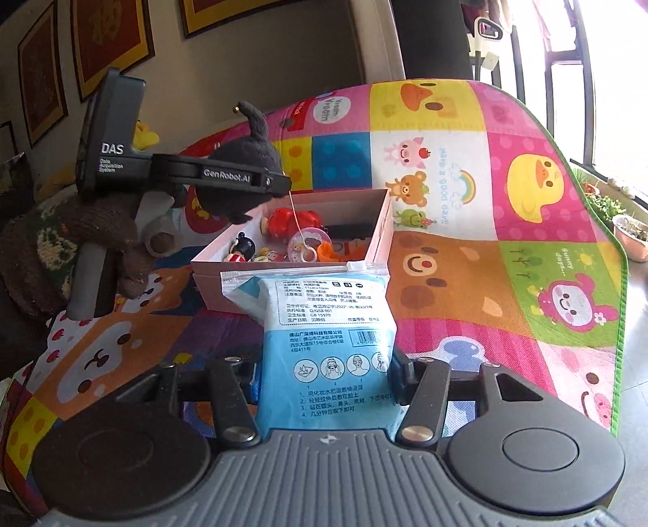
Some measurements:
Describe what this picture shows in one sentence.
A black gripper is at a blue and white plastic packet in front of an open pink box of small colourful items, with a bright cartoon-patterned cloth behind and another black robot arm on the left.
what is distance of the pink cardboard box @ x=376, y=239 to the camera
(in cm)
29.6 cm
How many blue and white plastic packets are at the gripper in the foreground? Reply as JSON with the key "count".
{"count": 1}
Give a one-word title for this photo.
Robotics
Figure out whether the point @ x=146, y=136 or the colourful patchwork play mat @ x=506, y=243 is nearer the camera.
the colourful patchwork play mat
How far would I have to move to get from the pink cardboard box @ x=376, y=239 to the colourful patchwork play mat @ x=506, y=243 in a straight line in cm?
24.9 cm
